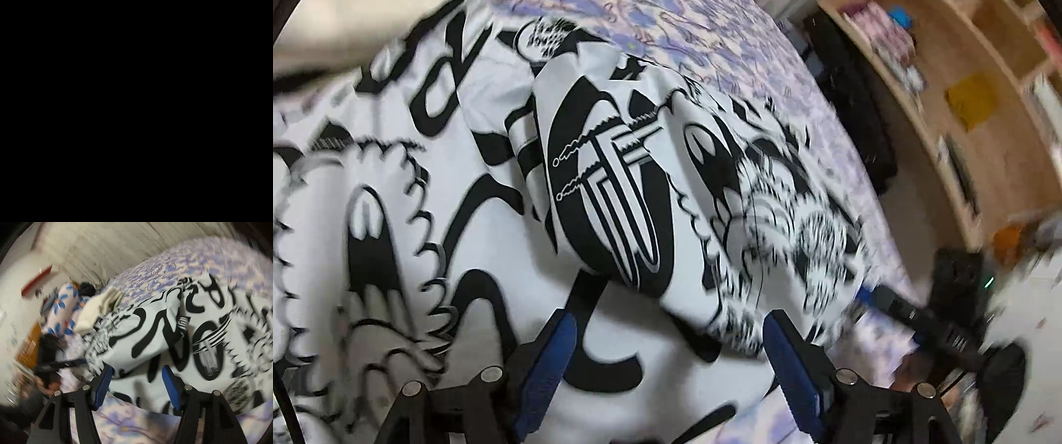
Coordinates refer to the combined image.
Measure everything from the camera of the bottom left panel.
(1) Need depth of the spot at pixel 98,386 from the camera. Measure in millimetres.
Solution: 80
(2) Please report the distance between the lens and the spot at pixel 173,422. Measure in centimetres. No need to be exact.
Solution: 11
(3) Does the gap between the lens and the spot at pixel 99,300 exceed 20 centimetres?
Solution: Yes.
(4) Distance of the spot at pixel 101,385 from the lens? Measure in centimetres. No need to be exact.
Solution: 8
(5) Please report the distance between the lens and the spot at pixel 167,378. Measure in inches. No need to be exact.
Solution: 4
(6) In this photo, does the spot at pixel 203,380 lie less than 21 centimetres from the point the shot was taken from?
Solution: Yes.
